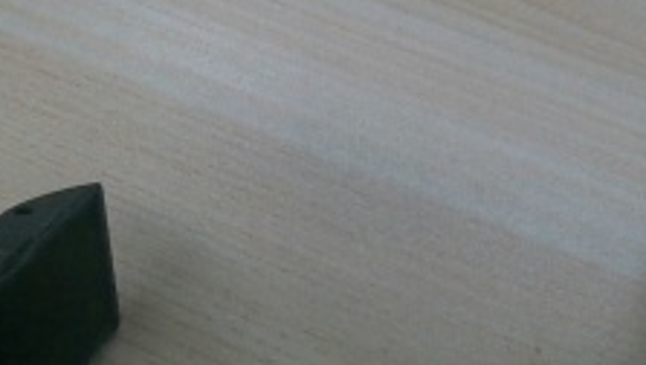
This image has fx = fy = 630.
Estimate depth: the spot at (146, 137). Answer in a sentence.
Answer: From the viewpoint of this photo, the spot at (146, 137) is 11.5 cm away.
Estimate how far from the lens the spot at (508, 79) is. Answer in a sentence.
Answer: From the lens, the spot at (508, 79) is about 11.5 cm away.
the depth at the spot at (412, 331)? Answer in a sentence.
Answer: The spot at (412, 331) appears at a camera distance of 9.7 cm.
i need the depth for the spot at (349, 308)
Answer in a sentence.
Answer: The photo places the spot at (349, 308) at a depth of 9.9 cm.
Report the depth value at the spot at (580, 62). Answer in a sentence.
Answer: From the viewpoint of this photo, the spot at (580, 62) is 11.6 cm away.
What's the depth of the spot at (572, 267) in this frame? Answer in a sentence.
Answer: The distance from the camera to the spot at (572, 267) is 10.0 cm.
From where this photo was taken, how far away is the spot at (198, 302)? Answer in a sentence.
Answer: From the viewpoint of this photo, the spot at (198, 302) is 10.1 cm away.
